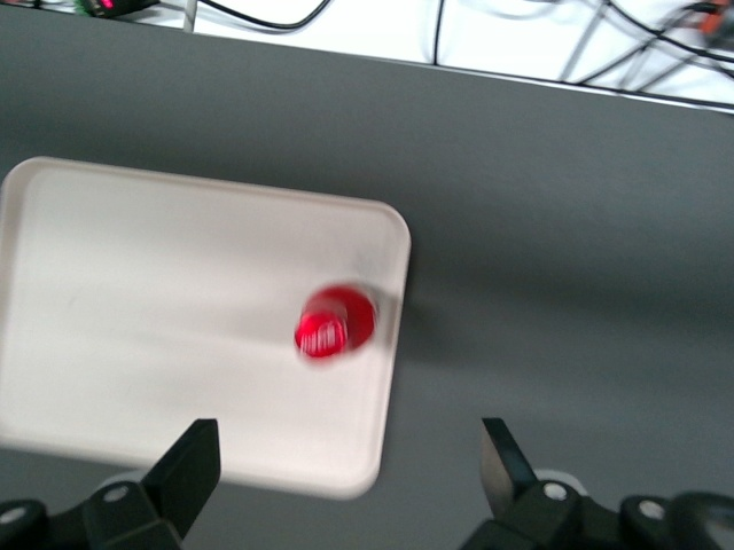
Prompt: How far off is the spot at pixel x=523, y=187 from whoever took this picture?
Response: 0.41 m

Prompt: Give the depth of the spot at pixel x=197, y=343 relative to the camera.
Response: 0.41 m

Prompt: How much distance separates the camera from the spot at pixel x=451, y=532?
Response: 0.41 m

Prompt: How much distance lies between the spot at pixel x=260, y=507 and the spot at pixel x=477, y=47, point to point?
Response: 0.48 m

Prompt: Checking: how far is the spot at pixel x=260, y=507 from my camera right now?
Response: 0.41 m

